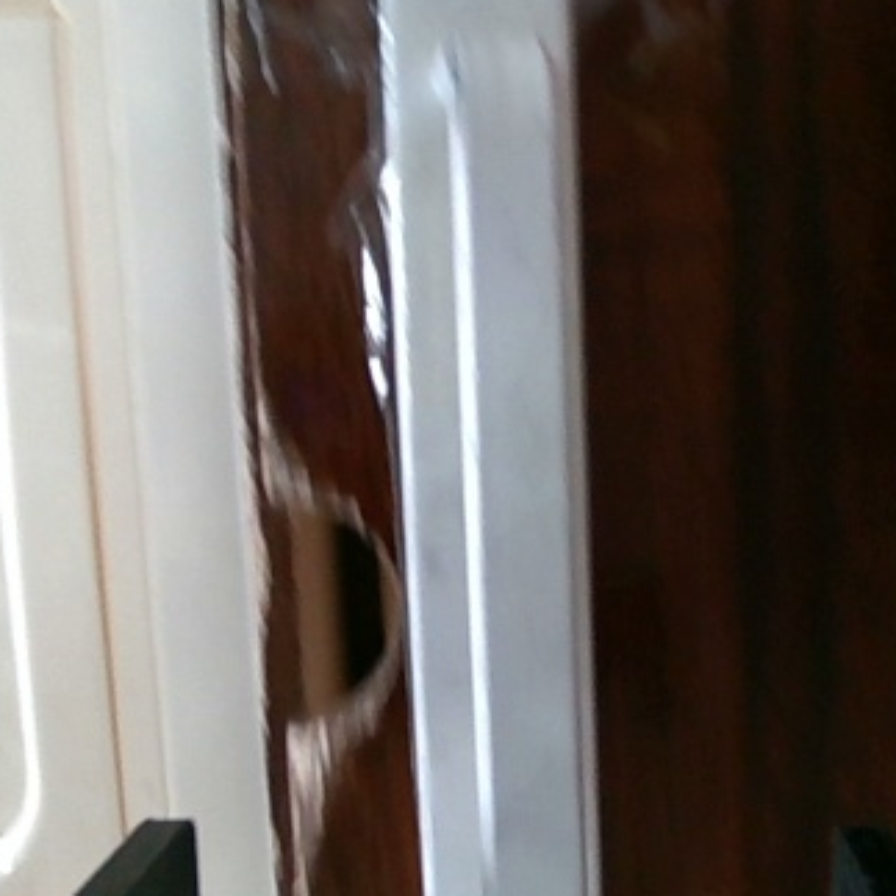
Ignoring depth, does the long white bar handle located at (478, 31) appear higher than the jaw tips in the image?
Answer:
Yes.
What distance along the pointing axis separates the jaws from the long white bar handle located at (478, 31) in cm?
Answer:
0.6 centimetres.
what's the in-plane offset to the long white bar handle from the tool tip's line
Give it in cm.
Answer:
0.3 centimetres left and 11.1 centimetres up.
